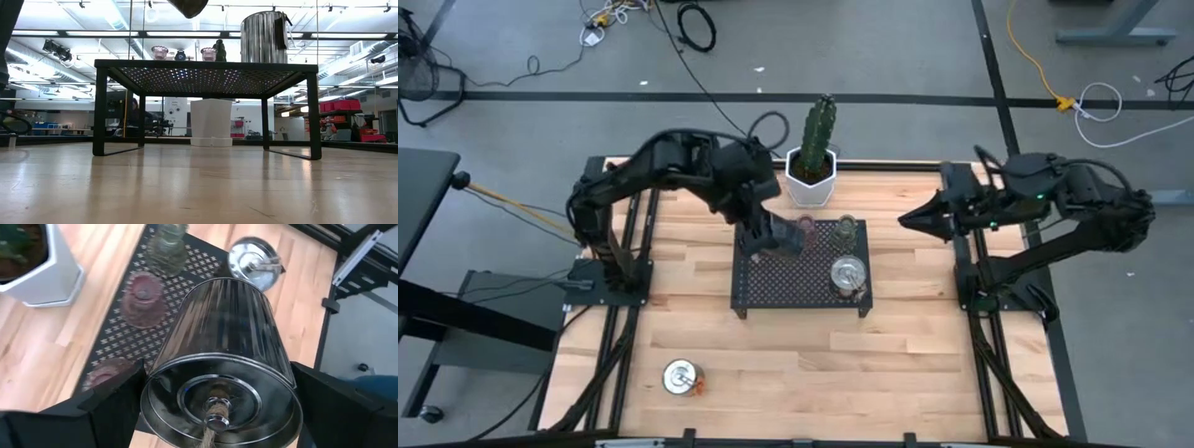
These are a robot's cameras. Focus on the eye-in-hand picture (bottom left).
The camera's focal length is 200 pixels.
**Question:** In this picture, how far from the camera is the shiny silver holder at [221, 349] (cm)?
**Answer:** 7.7 centimeters

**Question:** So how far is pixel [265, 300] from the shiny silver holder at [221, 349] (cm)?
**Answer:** 7.1 centimeters

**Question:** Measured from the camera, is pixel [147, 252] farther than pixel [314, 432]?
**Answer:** Yes

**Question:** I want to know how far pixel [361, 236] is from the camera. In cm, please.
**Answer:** 54.4 centimeters

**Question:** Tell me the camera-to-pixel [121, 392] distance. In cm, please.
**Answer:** 7.7 centimeters

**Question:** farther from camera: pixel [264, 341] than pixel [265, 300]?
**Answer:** No

